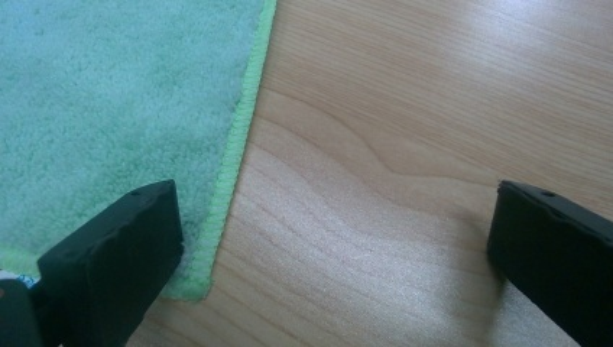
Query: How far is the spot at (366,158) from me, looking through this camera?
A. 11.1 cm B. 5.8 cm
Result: A. 11.1 cm
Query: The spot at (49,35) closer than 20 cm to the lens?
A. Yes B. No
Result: A. Yes
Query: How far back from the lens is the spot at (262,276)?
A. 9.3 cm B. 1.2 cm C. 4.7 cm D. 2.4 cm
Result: A. 9.3 cm
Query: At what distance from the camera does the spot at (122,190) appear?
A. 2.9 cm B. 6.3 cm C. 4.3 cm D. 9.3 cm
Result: D. 9.3 cm
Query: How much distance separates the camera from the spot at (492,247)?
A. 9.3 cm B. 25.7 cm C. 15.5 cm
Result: A. 9.3 cm
